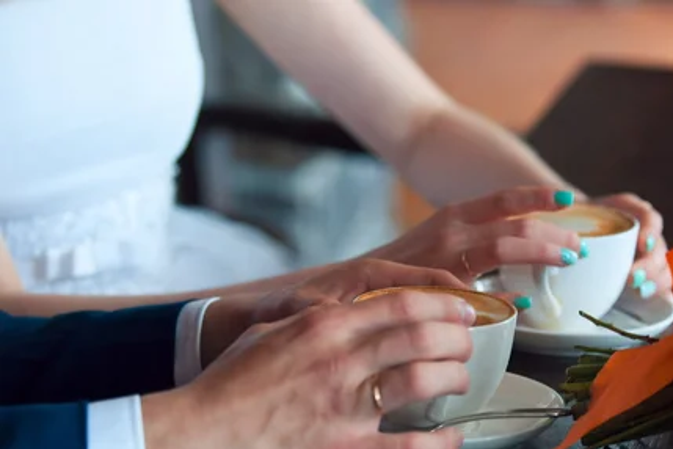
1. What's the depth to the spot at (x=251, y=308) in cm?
Close to 107.6 cm.
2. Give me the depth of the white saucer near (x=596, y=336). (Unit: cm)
Close to 111.0 cm.
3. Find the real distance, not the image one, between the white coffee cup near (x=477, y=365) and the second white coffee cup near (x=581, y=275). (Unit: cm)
It's about 18.6 cm.
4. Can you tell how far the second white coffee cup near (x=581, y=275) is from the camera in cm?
That's 112.2 cm.
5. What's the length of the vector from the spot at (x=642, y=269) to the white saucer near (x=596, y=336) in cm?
Best guess: 9.2 cm.
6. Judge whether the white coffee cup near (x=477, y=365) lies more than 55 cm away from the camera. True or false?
True.
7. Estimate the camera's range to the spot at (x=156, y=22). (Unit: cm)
It's roughly 155.4 cm from the lens.
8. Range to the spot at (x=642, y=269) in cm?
I'd say 118.5 cm.
